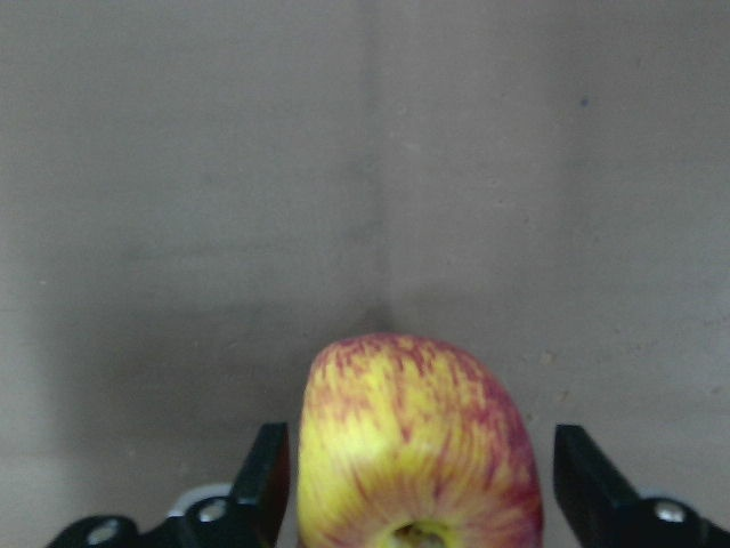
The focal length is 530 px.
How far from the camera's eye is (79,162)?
0.149 meters

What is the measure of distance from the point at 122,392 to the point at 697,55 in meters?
0.191

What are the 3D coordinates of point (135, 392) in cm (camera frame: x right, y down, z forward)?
(-7.3, 3.6, 16.2)

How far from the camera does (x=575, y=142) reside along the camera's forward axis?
0.148 m

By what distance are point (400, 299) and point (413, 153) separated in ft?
0.138

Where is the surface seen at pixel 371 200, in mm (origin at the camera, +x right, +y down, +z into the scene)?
(-1, -21, 151)

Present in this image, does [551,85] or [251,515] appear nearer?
[251,515]

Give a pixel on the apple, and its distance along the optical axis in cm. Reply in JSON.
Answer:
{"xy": [418, 446], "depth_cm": 10.7}

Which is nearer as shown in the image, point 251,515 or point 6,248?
point 251,515

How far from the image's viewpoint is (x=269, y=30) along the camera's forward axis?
14.1cm

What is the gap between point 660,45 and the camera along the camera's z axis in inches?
5.65

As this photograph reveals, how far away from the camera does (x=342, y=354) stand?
127 millimetres

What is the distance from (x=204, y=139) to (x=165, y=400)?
79mm

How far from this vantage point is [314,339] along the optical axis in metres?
0.159

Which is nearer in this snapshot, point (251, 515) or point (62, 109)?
point (251, 515)

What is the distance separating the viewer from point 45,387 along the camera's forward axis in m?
0.162

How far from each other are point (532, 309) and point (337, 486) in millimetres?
81

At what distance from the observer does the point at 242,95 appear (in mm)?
145
